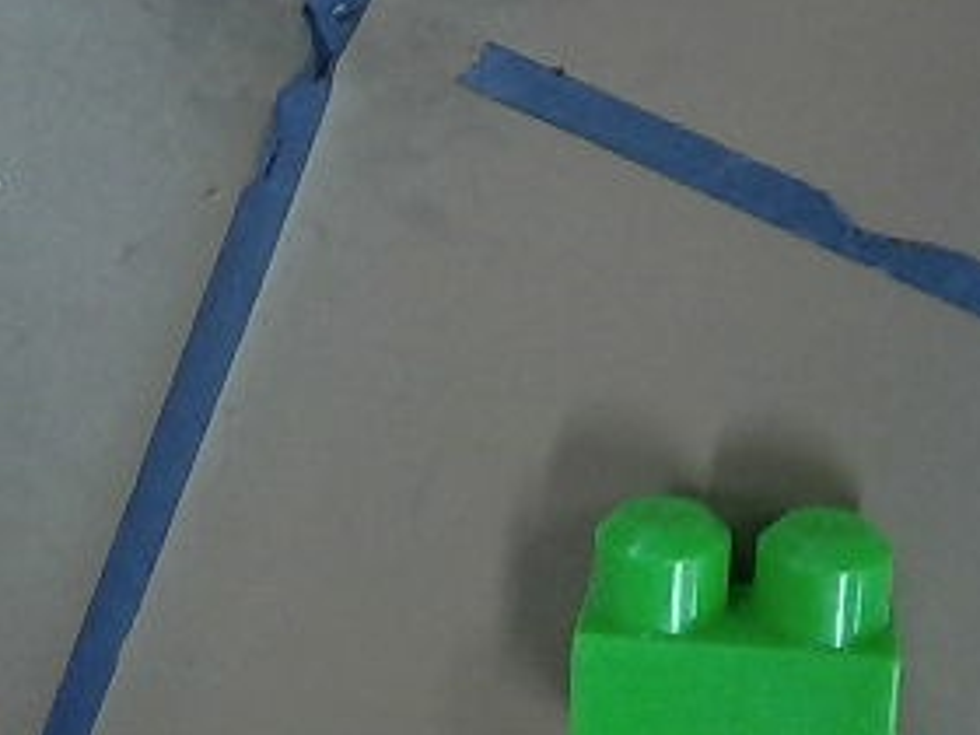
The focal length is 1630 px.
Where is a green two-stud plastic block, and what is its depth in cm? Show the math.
Position in the image: (726, 701)
Opposite edges: (576, 649), (897, 676)
Span in the image = sqrt((897 - 576)^2 + (676 - 649)^2) = 322 px
Real span: about 6.1 cm
Depth = focal length * real span / span in the image = 1630 * 6.1 / 322 = 30.9 cm
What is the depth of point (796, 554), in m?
0.307
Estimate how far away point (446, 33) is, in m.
0.309
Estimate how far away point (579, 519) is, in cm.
33.4
